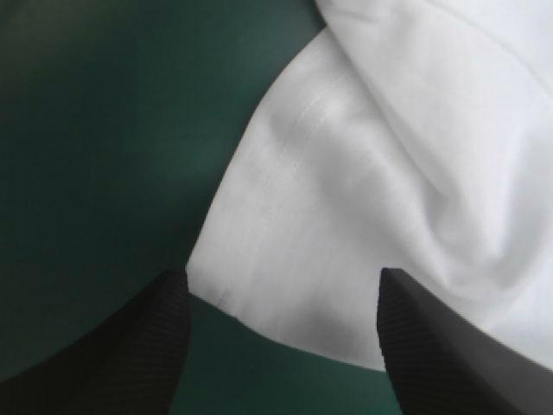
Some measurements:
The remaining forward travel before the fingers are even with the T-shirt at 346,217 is 2.7 cm.
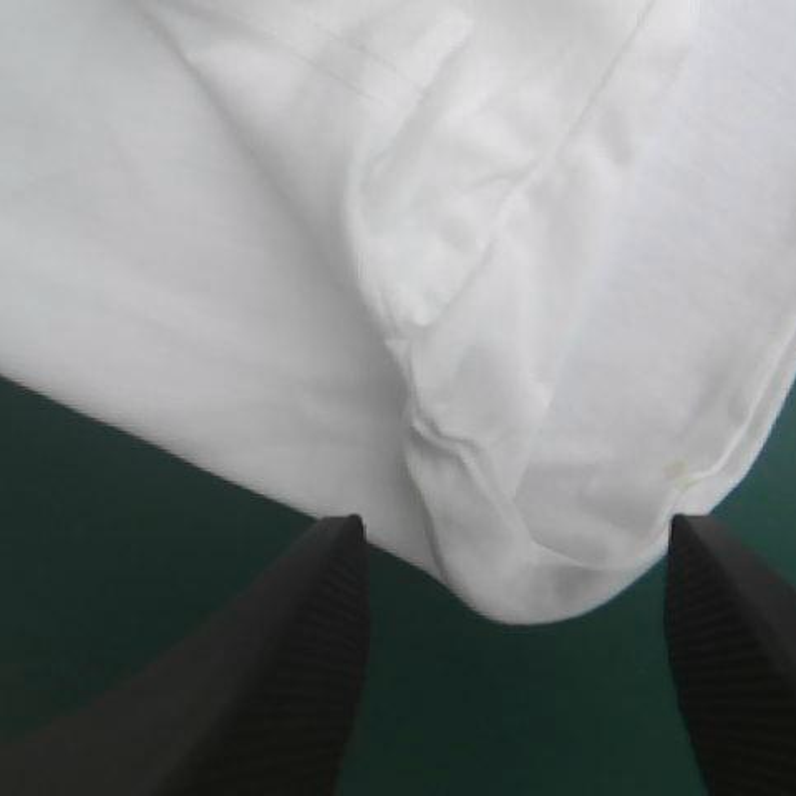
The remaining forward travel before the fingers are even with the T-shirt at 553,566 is 3.3 cm.
